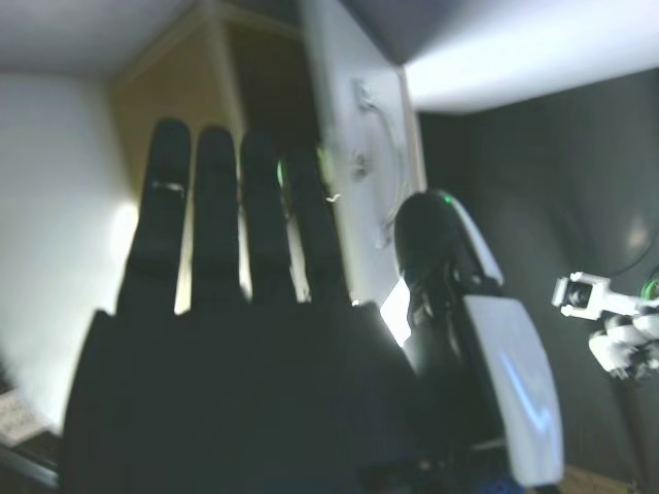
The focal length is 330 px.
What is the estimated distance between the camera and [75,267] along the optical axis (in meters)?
0.339

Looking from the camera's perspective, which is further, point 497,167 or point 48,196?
point 497,167

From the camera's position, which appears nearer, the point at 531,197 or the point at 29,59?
the point at 29,59

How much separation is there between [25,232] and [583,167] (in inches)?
37.77

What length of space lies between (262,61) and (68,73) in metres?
0.221

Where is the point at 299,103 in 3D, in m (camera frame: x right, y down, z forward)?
(-0.029, -0.149, 0.299)

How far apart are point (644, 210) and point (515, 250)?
0.273m

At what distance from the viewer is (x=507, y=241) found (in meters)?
0.847

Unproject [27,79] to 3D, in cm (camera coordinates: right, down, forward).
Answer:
(-29.4, -18.0, 29.5)

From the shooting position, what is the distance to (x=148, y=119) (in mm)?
318

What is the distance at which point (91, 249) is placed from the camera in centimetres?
35.1

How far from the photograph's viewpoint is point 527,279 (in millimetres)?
844

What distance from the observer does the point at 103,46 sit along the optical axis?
0.282 metres

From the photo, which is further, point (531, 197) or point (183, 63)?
point (531, 197)

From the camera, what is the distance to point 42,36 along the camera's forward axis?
0.815ft

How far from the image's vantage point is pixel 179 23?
0.247 meters

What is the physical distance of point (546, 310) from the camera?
0.836 m

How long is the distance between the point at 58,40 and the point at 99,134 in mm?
105

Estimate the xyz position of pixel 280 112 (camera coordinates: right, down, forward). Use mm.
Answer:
(-44, -133, 283)

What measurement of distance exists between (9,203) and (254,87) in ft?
0.851

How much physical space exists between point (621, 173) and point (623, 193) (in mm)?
45
